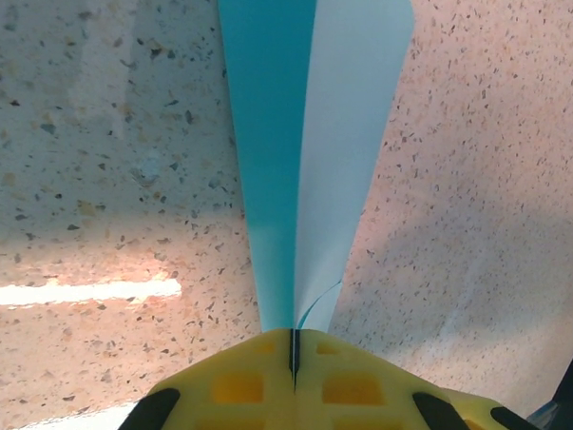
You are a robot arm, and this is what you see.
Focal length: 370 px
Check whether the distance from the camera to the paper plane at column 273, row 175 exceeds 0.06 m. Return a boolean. true
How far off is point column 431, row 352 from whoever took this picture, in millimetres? around 257 mm
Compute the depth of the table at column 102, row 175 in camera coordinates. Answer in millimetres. around 100 mm
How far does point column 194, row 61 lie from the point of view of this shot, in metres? around 0.102 m
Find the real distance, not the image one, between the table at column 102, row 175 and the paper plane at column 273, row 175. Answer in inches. around 2.0 in
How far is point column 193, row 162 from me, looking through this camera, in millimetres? around 113 mm
